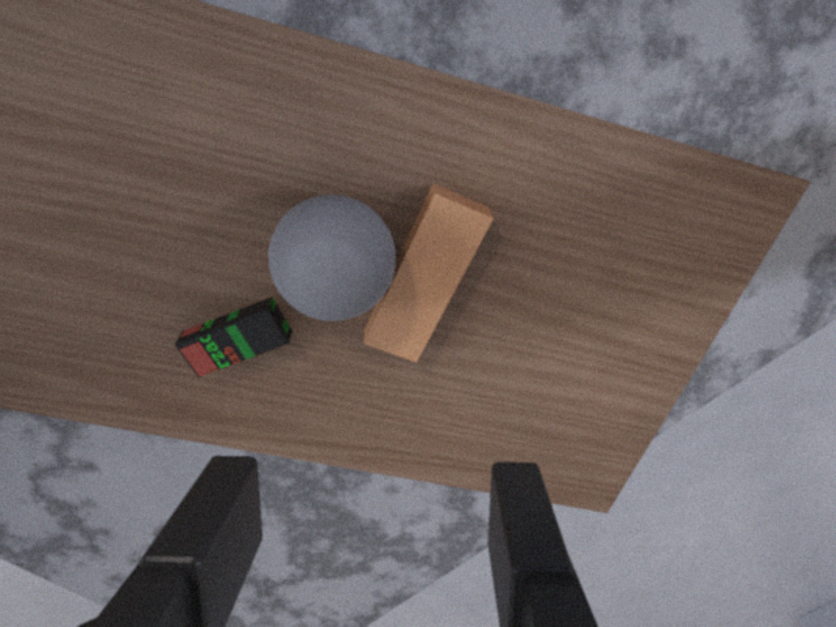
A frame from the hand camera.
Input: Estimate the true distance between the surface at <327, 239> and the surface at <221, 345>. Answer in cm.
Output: 10.2cm
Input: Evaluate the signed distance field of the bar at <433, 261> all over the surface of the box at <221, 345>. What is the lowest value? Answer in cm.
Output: 3.9cm
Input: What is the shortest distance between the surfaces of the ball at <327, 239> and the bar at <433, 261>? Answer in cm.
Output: 0.7cm
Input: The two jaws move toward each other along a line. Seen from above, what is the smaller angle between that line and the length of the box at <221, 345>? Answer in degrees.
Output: 22°
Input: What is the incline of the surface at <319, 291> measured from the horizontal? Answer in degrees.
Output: 9°
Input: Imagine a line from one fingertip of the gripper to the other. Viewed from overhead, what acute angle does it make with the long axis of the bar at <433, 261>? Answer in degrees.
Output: 66°
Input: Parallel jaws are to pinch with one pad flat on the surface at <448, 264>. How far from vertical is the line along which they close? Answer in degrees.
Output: 0°
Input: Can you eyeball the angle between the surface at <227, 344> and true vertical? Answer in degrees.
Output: 90°
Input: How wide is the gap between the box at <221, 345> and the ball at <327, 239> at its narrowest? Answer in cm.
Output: 2.3cm
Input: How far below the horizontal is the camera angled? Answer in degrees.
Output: 60°
